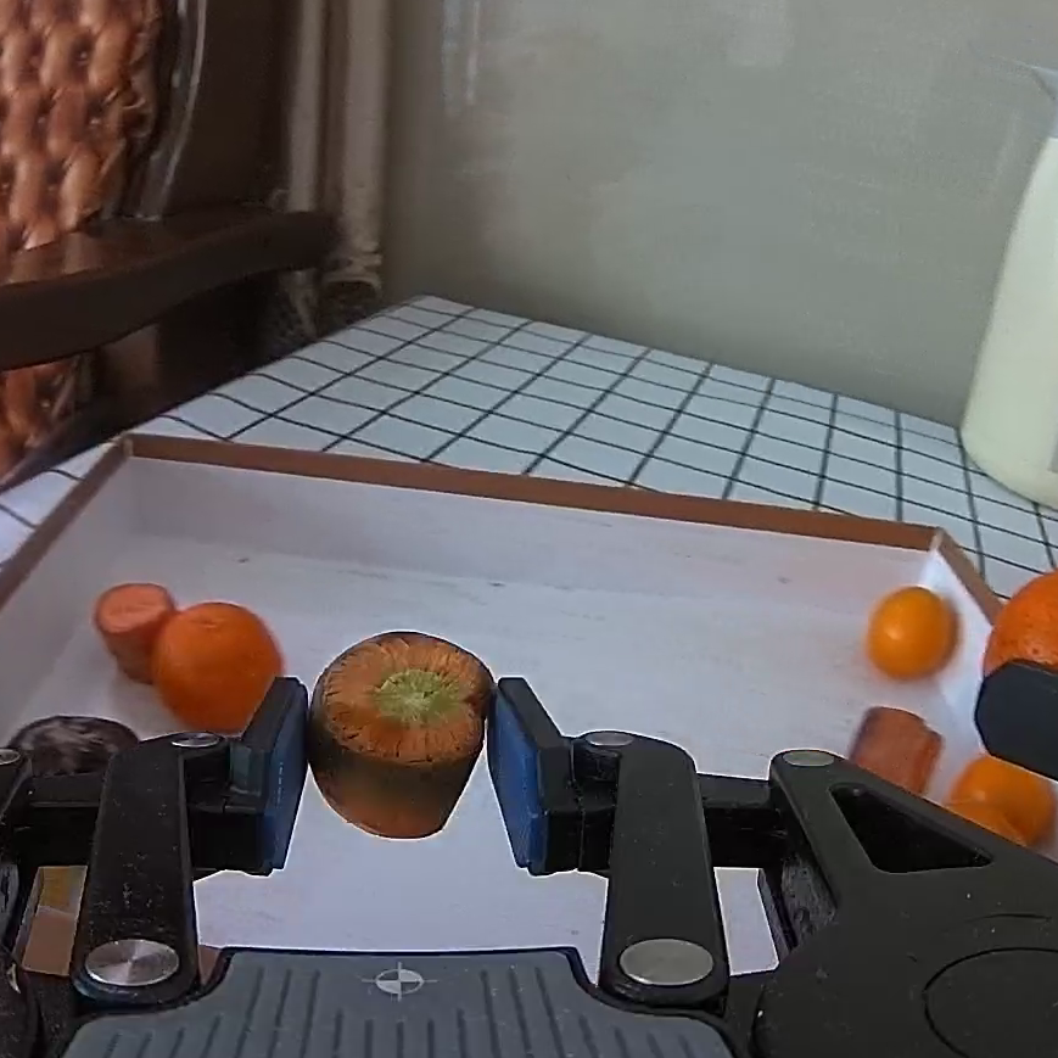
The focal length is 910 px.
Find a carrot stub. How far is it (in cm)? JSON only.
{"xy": [398, 745], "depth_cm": 13.3}
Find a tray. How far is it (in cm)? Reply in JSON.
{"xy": [524, 490], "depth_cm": 33.7}
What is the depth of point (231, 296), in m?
0.657
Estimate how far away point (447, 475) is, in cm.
34.2
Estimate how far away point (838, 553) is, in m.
0.324
